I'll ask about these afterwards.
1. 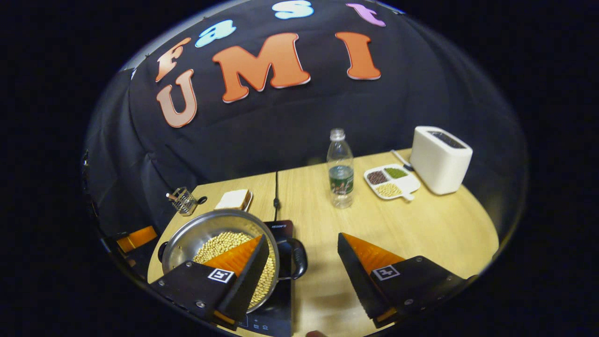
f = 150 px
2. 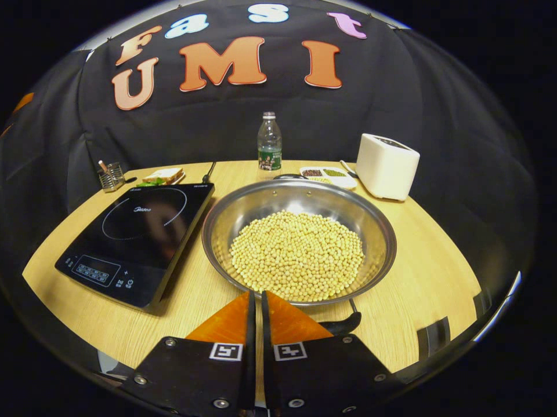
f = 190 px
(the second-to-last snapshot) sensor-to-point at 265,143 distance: 60.5 centimeters
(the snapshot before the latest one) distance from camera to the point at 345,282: 19.6 centimeters
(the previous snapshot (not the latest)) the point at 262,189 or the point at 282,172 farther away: The point at 282,172
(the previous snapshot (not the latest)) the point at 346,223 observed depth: 33.3 centimeters
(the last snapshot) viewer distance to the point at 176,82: 49.3 centimeters
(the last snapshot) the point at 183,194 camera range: 34.1 centimeters
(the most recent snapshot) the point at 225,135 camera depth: 68.9 centimeters
